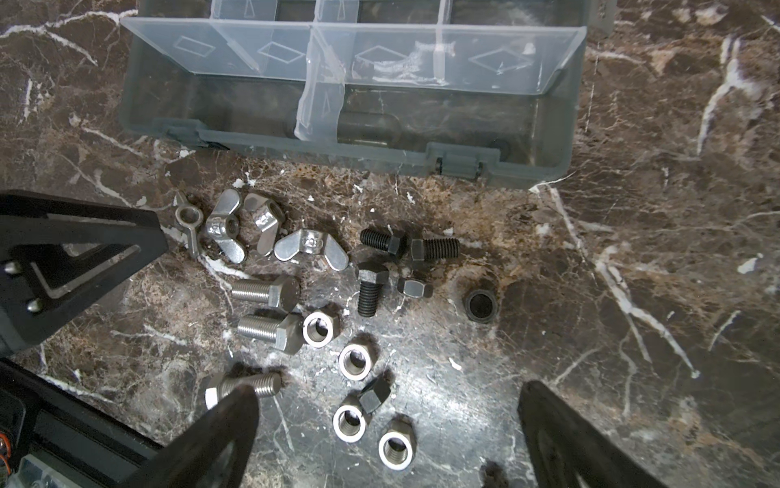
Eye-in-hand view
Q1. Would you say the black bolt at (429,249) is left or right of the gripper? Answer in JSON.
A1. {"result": "right"}

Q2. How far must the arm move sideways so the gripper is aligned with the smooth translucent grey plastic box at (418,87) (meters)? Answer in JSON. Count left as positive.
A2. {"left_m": -0.020}

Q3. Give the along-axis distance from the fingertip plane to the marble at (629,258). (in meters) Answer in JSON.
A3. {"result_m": 0.090}

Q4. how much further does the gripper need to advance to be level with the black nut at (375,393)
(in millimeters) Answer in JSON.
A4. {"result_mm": 57}

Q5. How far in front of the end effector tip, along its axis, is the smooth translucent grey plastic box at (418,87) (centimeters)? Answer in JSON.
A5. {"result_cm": 16.8}

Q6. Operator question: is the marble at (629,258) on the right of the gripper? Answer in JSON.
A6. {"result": true}

